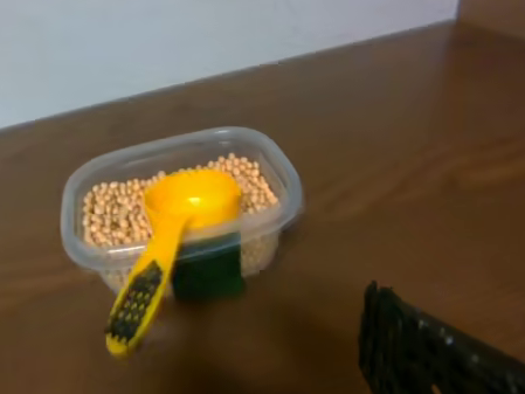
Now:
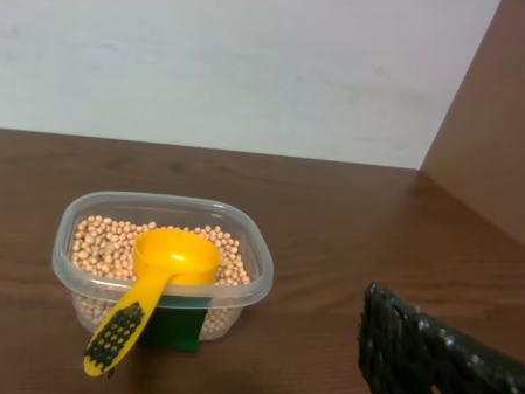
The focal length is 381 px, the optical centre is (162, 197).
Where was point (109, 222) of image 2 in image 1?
[116, 186]
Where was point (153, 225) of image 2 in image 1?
[162, 173]
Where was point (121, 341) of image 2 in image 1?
[142, 308]
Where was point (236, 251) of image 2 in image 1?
[258, 174]
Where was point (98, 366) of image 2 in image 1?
[121, 341]
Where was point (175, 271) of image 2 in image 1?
[189, 216]
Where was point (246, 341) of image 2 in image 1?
[296, 265]
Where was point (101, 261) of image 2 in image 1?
[116, 228]
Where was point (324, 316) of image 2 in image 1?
[377, 212]
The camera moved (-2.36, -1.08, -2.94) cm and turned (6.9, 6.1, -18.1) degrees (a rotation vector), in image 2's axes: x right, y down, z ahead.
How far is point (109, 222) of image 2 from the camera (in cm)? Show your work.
Same point in image 1: (116, 186)
Lens distortion: small
With the camera's turn undone = (116, 186) rotated by (-6.9, -6.1, 18.1) degrees = (73, 211)
Shift in x = 73 - 109 = -36 px
Pixels from centre = 73 - 162 = -89 px
Depth = (focal length * move right - pixels from centre * move ahead) / shift = (381 * (-2.36) - (-89) * (-2.94)) / (-36) = (-899.16 - 261.66) / (-36) = -1160.82 / (-36) = 32.2 cm
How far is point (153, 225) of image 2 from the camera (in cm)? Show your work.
Same point in image 1: (162, 173)
Lens distortion: small
With the camera's turn undone = (162, 173) rotated by (-6.9, -6.1, 18.1) degrees = (122, 213)
Shift in x = 122 - 153 = -31 px
Pixels from centre = 122 - 162 = -40 px
Depth = (focal length * move right - pixels from centre * move ahead) / shift = (381 * (-2.36) - (-40) * (-2.94)) / (-31) = (-899.16 - 117.6) / (-31) = -1016.76 / (-31) = 32.8 cm
